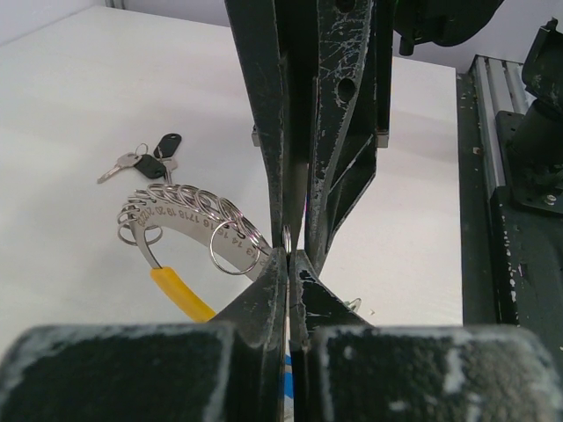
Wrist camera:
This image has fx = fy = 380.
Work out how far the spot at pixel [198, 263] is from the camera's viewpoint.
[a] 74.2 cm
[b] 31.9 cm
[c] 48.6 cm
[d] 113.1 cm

b

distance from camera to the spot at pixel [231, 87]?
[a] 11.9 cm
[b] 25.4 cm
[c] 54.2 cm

c

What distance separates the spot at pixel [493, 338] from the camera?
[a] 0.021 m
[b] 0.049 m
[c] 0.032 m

c

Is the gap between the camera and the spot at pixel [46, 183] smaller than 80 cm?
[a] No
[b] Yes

b

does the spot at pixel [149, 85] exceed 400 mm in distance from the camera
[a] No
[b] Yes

b

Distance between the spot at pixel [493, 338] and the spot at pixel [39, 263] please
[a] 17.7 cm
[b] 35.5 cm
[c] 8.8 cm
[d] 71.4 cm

b

